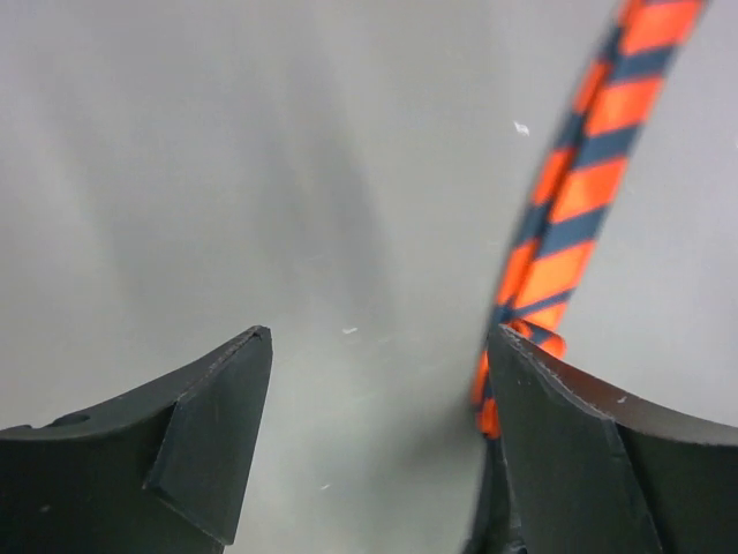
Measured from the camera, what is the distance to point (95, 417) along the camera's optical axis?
75mm

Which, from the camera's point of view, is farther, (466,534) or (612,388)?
(466,534)

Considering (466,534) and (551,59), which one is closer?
(551,59)

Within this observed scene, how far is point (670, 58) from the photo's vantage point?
0.293 meters

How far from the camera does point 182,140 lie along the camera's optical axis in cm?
21.5

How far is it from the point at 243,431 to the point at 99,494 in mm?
60

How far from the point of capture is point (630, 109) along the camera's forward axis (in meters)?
0.285

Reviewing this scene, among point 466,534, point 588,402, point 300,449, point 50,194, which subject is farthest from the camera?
point 466,534

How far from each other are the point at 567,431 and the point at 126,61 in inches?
9.08

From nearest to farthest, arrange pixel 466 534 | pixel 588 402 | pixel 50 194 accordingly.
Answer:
pixel 588 402 < pixel 50 194 < pixel 466 534

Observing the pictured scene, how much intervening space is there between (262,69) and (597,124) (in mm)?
201

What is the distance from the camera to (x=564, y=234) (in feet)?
0.927

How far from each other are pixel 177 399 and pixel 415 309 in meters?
0.188

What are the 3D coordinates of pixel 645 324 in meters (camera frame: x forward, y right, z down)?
(0.319, 0.193, 0.034)

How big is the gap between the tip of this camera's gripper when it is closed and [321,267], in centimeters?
10.2

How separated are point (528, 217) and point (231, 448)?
0.741 ft

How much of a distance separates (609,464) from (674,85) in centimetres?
32.4

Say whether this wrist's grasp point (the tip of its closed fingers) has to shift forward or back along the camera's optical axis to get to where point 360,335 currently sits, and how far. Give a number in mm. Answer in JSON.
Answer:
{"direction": "forward", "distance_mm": 106}

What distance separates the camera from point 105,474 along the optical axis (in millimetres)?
61

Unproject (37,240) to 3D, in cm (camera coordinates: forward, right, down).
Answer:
(20.2, -15.3, -1.7)

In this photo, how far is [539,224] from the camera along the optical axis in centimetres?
27.8

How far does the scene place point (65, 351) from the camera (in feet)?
0.694

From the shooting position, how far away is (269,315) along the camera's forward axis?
0.782 feet

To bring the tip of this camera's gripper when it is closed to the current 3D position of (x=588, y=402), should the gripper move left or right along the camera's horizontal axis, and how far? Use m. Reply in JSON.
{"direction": "right", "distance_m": 0.039}

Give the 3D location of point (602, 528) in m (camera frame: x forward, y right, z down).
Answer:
(0.072, 0.037, 0.041)

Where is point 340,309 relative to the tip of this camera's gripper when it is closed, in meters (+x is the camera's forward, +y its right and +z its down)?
(0.101, -0.020, -0.001)

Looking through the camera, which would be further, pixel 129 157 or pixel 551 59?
pixel 551 59
